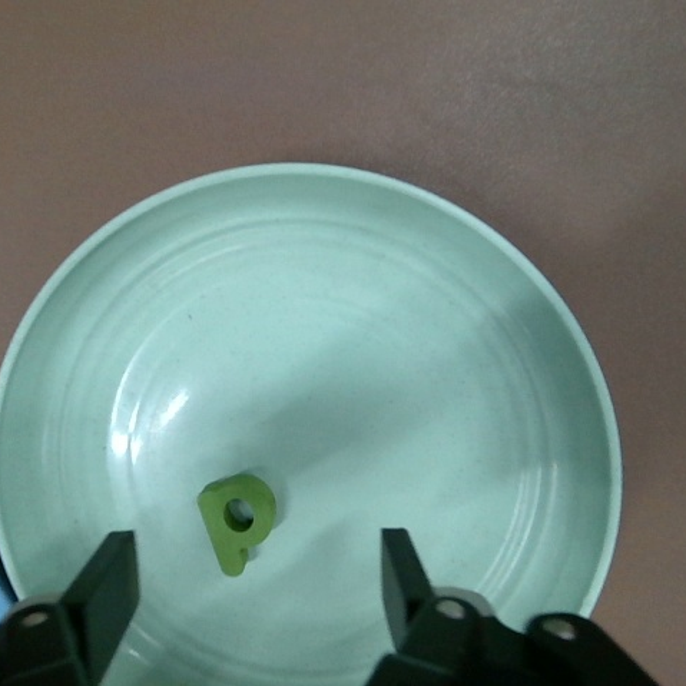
Query: Figure out the distance from the fingertips to the green plate at x=523, y=373.
Result: 9.8 centimetres.
